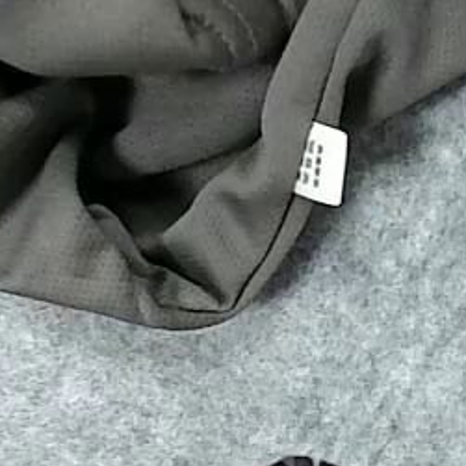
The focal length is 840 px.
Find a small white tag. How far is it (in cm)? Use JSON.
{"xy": [323, 160], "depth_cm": 16.8}
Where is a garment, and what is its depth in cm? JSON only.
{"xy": [155, 19], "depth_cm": 14.5}
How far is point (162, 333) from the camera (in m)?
0.210
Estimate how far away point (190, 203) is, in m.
0.199
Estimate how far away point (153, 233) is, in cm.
19.7
